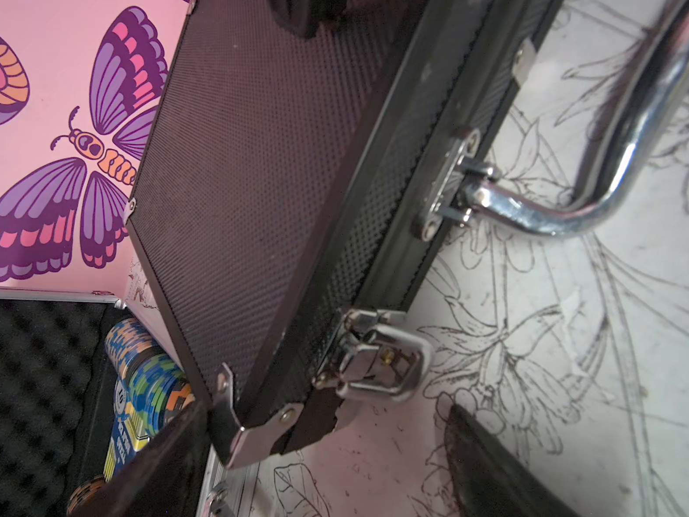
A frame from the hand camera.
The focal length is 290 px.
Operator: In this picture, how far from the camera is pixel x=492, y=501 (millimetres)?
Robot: Estimated at 74 millimetres.
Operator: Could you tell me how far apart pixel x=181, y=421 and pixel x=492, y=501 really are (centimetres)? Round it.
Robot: It comes to 8 centimetres.
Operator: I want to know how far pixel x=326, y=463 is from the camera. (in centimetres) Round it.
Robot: It's 14 centimetres away.
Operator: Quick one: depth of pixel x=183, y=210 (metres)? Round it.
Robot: 0.14 metres or so.
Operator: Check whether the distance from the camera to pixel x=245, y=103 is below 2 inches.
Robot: no
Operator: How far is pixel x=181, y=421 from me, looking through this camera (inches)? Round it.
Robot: I'd estimate 3 inches.
